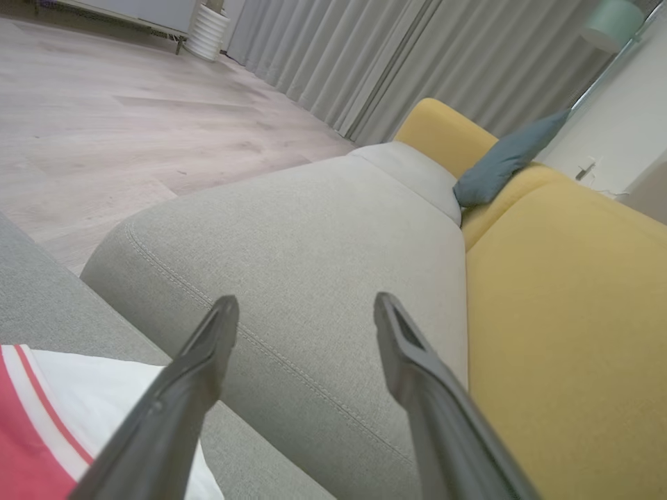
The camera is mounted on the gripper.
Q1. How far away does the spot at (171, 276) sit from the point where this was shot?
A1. 39.7 centimeters

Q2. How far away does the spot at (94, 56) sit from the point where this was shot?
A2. 172.4 centimeters

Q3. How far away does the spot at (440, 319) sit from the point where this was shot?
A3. 62.5 centimeters

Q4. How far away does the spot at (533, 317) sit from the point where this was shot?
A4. 58.9 centimeters

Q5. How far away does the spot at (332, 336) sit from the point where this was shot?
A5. 42.4 centimeters

